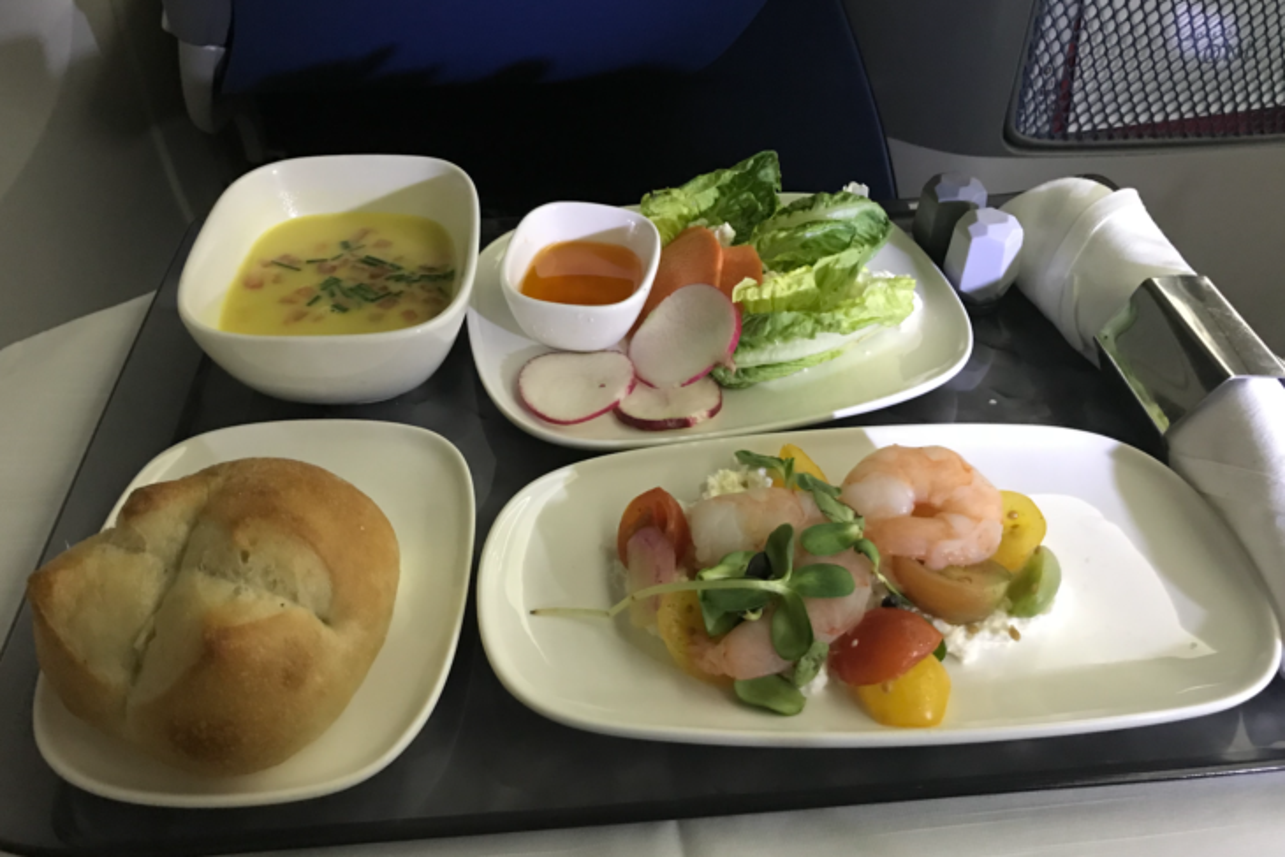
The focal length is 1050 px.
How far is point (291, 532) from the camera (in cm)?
27.8
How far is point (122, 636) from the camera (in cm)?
26.8
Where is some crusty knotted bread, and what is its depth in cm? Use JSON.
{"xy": [220, 615], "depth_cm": 26.1}
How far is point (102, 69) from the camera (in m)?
0.498
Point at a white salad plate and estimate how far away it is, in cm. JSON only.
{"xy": [1055, 680], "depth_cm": 29.5}
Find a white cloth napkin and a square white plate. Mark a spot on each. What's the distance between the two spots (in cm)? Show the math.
White cloth napkin: at (1086, 254), depth: about 38.6 cm
Square white plate: at (754, 405), depth: about 36.6 cm
Difference across the image: about 13.6 cm
Depth difference = 38.6 - 36.6 = 2.0 cm
Distance = sqrt(difference across the image^2 + depth difference^2) = sqrt(13.6^2 + 2.0^2) = 13.7 cm
